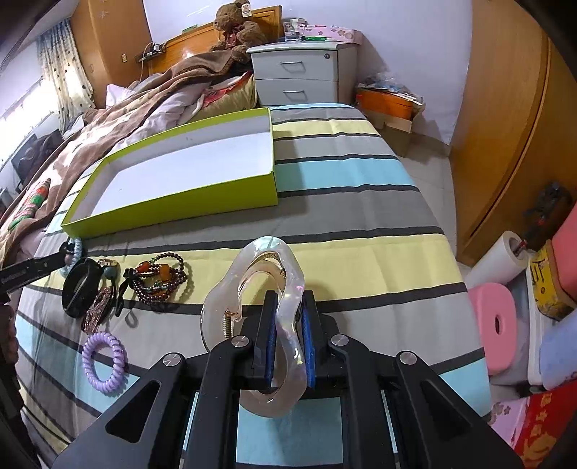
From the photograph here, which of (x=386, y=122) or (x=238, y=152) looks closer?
(x=238, y=152)

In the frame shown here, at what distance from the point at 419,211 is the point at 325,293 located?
11.2 cm

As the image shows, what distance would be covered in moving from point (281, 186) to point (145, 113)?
88.1 cm

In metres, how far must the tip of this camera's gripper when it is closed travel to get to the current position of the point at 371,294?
0.053

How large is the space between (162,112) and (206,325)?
76.3 centimetres

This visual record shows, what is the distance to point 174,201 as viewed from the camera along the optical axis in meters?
0.167

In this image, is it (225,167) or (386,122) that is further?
(386,122)

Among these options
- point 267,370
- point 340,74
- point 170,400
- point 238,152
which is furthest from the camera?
point 340,74

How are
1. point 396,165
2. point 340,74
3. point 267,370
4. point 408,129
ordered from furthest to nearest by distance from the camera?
point 408,129 > point 340,74 > point 396,165 > point 267,370

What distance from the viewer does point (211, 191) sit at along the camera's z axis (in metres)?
0.164

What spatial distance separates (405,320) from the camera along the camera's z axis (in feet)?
0.388

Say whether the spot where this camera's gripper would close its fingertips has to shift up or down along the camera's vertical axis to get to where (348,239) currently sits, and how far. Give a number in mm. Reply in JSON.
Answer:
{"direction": "up", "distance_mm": 39}

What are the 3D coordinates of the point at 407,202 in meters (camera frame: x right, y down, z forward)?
(0.106, -0.036, 0.173)

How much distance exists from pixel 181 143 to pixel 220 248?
0.656ft

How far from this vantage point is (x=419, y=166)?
3.184ft

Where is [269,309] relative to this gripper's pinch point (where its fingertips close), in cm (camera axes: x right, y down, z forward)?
(-0.9, -0.6, -3.0)

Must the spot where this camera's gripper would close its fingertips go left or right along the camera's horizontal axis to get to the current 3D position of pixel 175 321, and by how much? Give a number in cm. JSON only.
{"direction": "left", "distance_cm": 7.8}

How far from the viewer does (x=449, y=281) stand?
0.127m

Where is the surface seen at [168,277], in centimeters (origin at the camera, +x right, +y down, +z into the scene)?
(-8.6, 2.6, 14.4)

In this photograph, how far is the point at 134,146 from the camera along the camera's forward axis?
0.829ft

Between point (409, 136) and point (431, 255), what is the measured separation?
1054 mm

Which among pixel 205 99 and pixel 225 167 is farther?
pixel 205 99

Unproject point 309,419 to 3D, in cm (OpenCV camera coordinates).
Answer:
(1.3, 9.6, 9.2)

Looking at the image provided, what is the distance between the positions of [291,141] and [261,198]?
11.2cm

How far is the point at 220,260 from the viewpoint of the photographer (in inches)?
6.23

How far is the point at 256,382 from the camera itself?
0.206ft

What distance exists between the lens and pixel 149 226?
0.623 feet
